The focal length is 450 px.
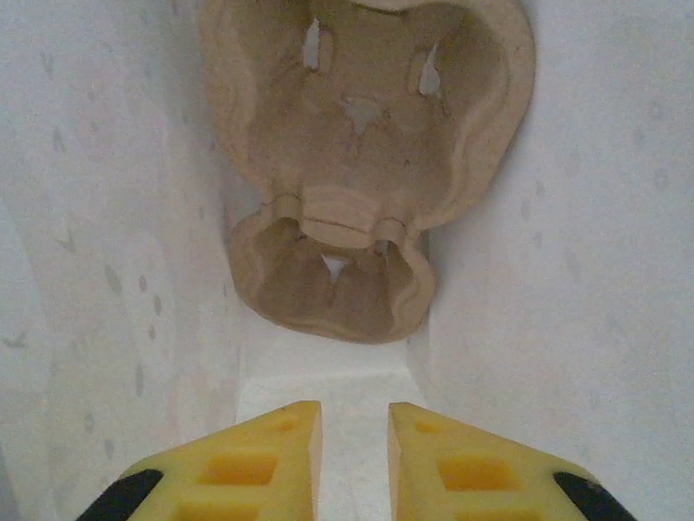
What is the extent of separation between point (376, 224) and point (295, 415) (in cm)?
6.4

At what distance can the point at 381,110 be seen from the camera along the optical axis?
145 mm

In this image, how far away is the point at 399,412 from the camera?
0.274ft

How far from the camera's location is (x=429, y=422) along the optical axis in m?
0.080

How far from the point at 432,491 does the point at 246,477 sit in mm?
31

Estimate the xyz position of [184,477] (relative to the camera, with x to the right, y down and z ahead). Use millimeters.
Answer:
(-23, 31, 62)

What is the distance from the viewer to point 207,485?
6.1 cm

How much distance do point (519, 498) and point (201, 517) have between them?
4.2cm

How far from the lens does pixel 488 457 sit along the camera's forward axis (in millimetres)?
70

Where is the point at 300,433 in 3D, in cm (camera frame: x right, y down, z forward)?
(-0.8, 2.9, 7.5)

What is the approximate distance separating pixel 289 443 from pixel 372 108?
0.109m

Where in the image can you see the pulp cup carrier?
[363, 160]

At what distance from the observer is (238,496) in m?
0.059

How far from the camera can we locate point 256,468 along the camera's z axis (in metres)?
0.071

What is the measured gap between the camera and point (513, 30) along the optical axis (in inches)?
3.43
